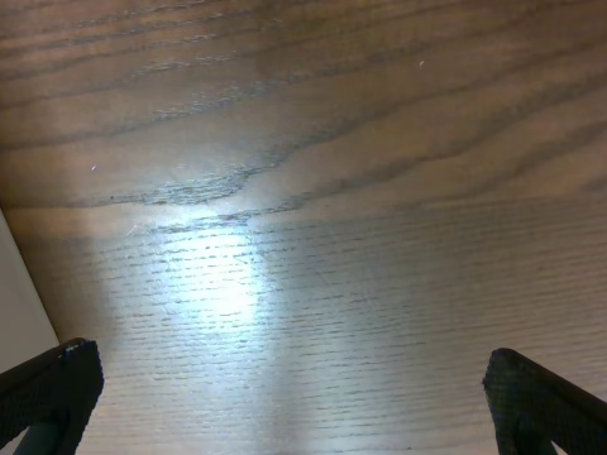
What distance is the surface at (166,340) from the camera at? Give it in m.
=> 0.217 m
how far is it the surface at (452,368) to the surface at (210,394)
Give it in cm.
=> 13.6 cm
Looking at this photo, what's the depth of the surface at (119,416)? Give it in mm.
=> 244 mm
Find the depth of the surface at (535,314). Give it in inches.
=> 8.2 in
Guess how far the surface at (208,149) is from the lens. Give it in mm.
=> 170 mm
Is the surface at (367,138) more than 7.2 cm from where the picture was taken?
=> yep
